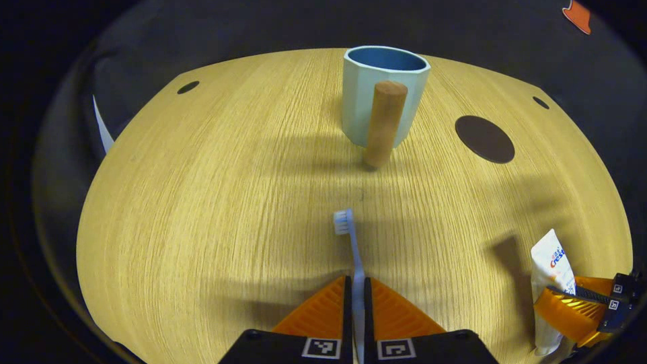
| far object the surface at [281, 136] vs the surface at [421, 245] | The surface at [281, 136] |
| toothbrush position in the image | [350, 239] |
